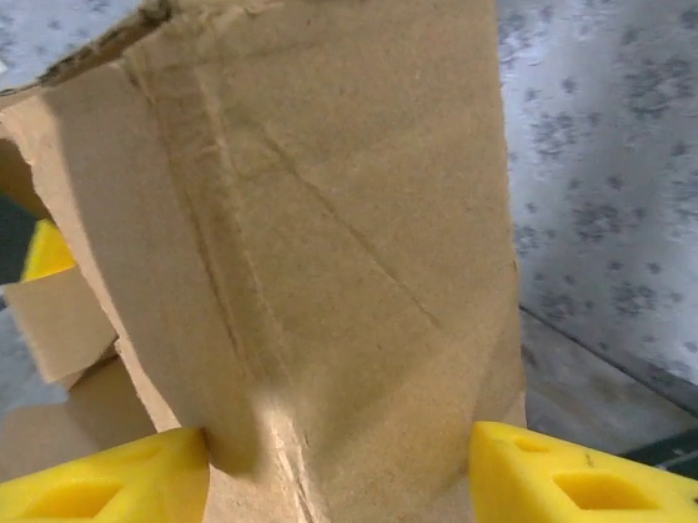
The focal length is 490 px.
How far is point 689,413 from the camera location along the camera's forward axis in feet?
1.583

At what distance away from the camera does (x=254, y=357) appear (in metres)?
0.065

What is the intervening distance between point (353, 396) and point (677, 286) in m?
0.438

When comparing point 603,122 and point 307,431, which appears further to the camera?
point 603,122

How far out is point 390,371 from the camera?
0.078 m

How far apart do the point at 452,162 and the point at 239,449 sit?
5.9 centimetres

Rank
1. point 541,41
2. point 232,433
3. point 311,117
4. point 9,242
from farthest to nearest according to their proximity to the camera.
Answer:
point 541,41 > point 9,242 > point 232,433 > point 311,117

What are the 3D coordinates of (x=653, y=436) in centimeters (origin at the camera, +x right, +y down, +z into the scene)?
(29.1, 16.7, 47.1)

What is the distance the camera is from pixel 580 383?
1.671ft

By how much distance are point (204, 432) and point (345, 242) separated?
0.049 m

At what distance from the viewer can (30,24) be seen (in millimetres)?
519

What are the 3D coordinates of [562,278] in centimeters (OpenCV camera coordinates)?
(21.8, 1.8, 50.4)

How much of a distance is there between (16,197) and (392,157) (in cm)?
24.6

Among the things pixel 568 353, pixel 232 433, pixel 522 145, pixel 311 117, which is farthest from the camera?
pixel 568 353

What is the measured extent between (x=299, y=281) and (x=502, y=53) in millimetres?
400

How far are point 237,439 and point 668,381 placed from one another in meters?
0.530

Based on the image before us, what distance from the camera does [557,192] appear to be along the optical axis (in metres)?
0.444

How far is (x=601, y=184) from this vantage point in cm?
40.8

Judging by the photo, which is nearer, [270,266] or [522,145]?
[270,266]

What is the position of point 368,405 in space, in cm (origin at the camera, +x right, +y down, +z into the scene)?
(0.3, 2.3, 7.7)

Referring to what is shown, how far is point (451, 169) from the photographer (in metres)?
0.077

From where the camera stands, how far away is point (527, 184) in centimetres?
46.2

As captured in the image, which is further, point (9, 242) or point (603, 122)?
point (603, 122)
